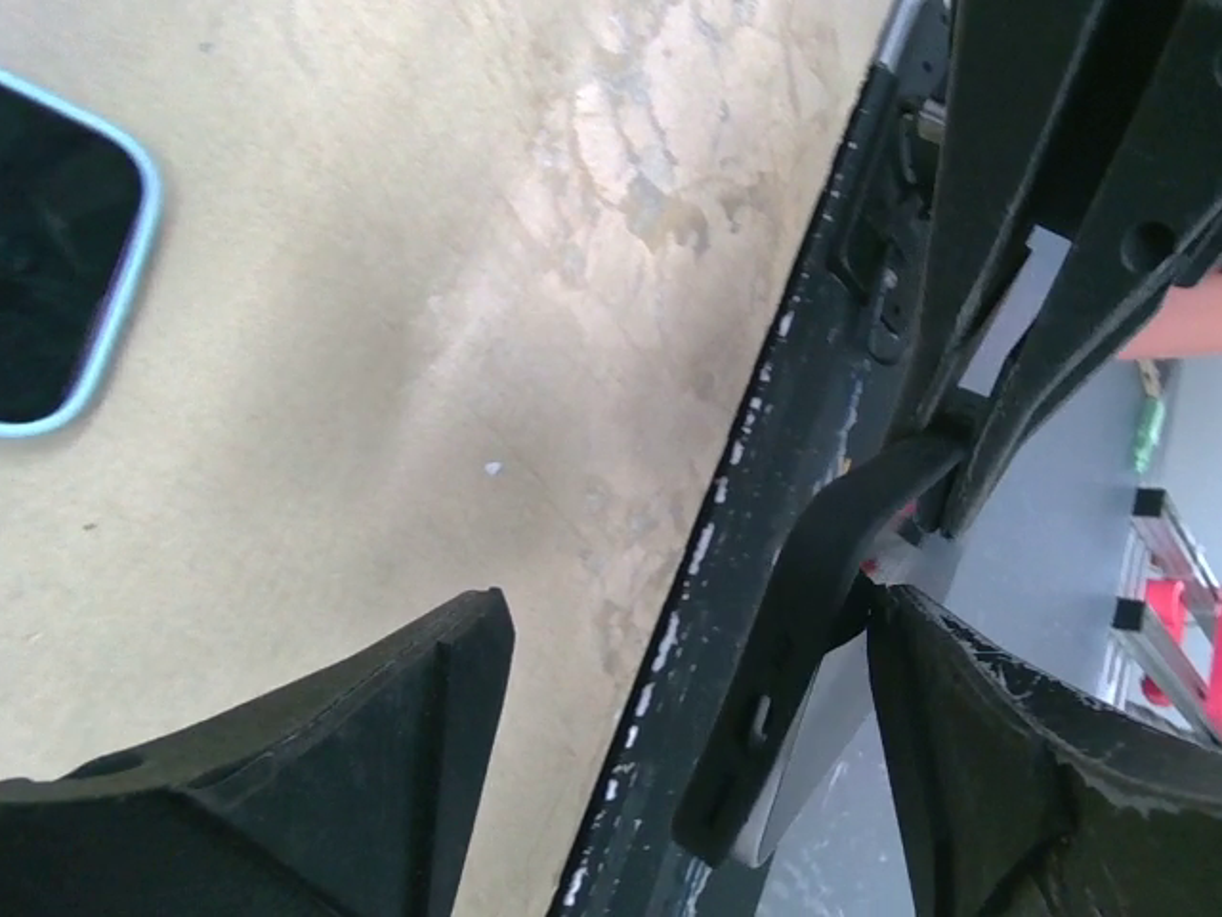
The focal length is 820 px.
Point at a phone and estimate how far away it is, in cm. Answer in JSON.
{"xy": [33, 180], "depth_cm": 17.6}
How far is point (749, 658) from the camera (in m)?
0.129
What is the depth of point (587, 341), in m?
0.305
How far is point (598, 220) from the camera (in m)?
0.308
